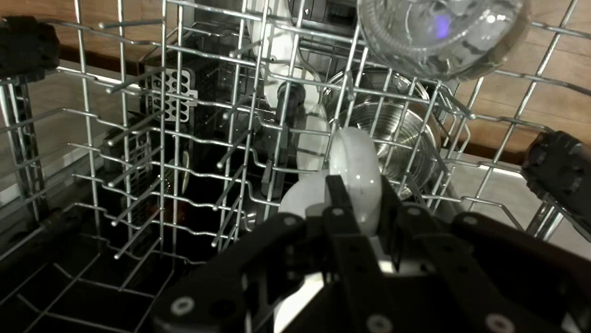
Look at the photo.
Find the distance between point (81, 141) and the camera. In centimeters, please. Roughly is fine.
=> 53 centimeters.
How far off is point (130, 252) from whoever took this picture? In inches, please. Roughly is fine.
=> 17 inches.
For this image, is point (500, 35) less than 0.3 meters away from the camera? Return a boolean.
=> True
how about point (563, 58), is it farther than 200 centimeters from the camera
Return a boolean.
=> False
